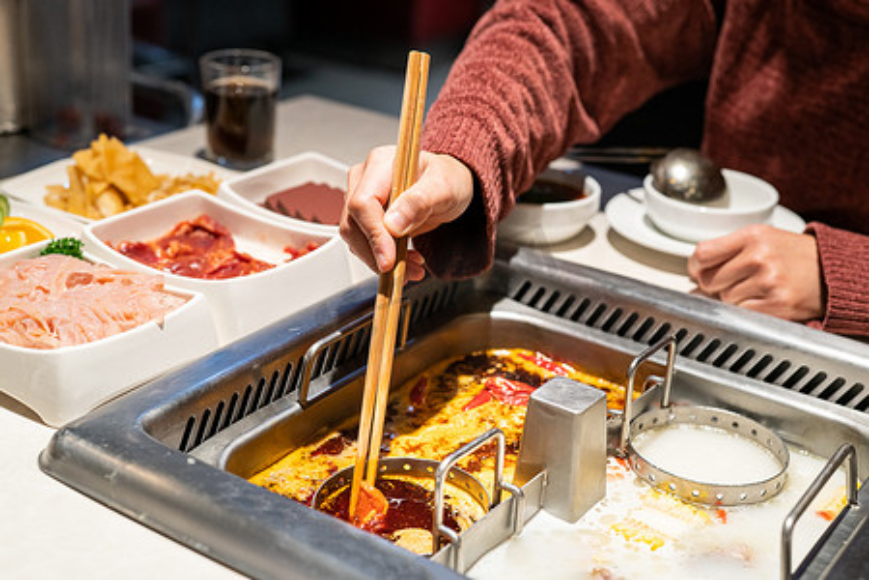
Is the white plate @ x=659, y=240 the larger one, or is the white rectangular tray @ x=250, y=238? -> white rectangular tray
